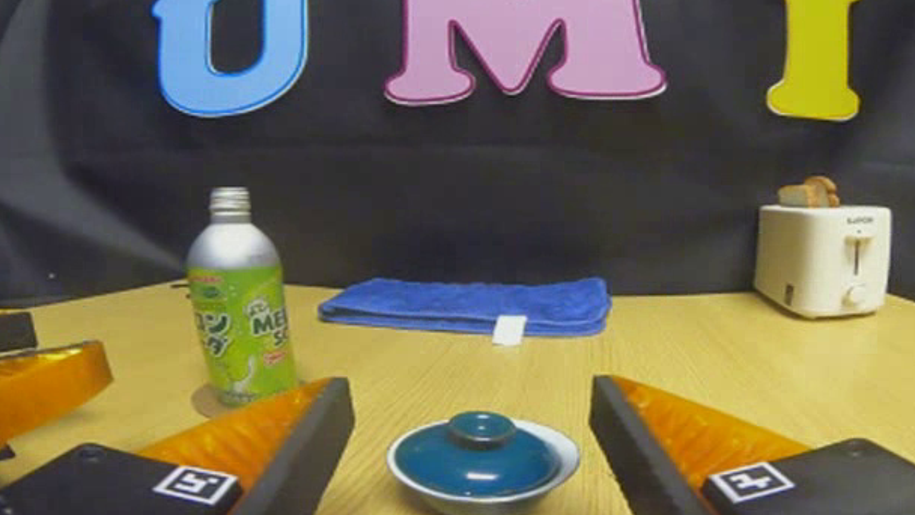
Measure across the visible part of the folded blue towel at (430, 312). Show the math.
Actual span ≈ 36.7 cm
Edge pixels: (319, 313), (610, 311)
Span in the image = √((610 - 319)² + (313 - 311)²) = 291 px
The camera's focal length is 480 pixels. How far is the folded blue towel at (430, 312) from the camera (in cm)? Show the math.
Depth = focal length × actual span / span in the image = 480 × 36.7 / 291 = 60.5 cm
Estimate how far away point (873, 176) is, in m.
0.538
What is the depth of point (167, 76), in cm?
62.3
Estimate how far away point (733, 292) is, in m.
0.664
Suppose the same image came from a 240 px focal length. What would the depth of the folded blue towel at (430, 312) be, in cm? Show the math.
Depth = focal length × actual span / span in the image = 240 × 36.7 / 291 = 30.3 cm
